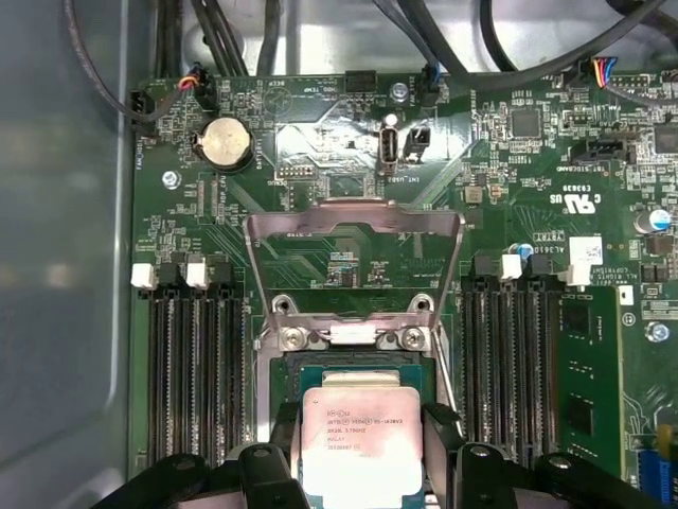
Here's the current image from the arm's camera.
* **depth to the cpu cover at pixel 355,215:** 16.9 cm
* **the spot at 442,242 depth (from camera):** 16.9 cm
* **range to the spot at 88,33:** 14.8 cm
